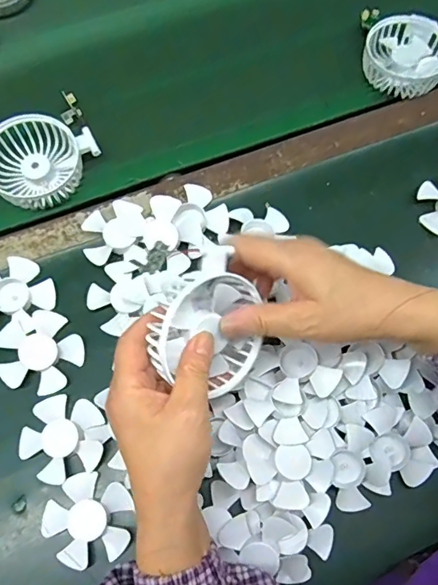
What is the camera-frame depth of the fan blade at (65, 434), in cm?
40.1
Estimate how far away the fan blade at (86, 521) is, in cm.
38.7
